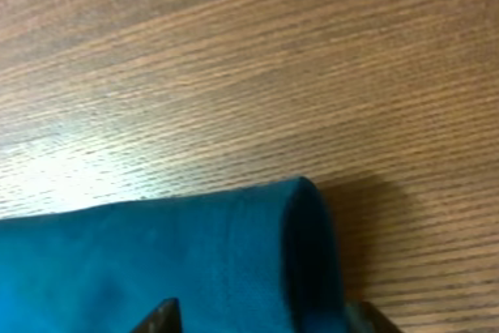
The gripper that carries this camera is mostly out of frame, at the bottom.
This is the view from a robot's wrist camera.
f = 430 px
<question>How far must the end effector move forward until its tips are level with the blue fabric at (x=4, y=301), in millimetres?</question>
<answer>Close to 68 mm.</answer>
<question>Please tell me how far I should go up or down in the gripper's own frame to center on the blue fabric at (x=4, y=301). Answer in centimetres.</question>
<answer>It's 5.8 cm down.</answer>
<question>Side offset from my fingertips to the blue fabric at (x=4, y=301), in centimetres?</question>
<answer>Something like 11.7 cm left.</answer>
